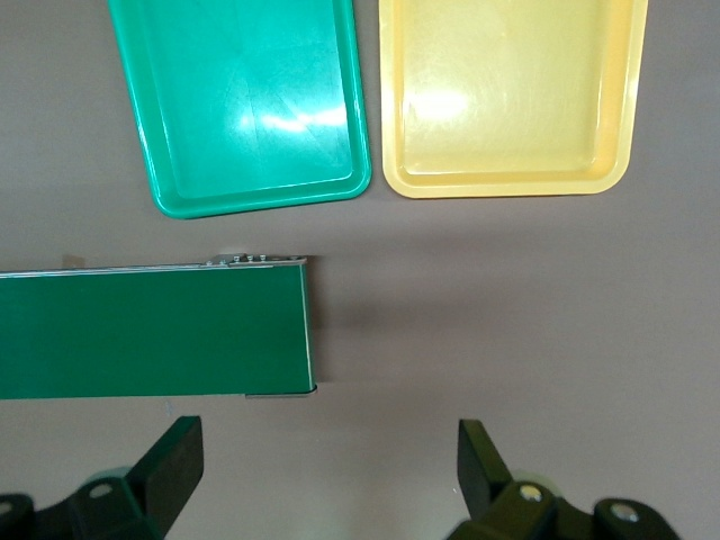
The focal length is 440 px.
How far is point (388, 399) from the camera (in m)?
0.574
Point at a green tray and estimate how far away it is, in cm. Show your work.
Location: (245, 90)
Edge pixels: (134, 111), (360, 84)
Apparent size = √((360 − 134)² + (111 − 84)²) = 228 px
True size ≈ 25.1 cm
Distance from the camera = focal length × true size ÷ apparent size = 440 × 25.1 ÷ 228 = 48.4 cm
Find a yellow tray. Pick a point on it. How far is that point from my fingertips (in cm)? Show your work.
Where the fingertips would meet: at (334, 430), depth ≈ 16.4 cm
Yellow tray: at (509, 95), depth ≈ 47.7 cm
Forward = object depth − fingertip depth = 47.7 − 16.4 = 31.3 cm
Right of the fingertips ≈ 17.2 cm
Down from the fingertips ≈ -25.5 cm
Distance = √(forward² + right² + down²) = √(31.3² + 17.2² + (-25.5)²) = 43.9 cm
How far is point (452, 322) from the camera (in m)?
0.544
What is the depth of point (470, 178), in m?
0.492
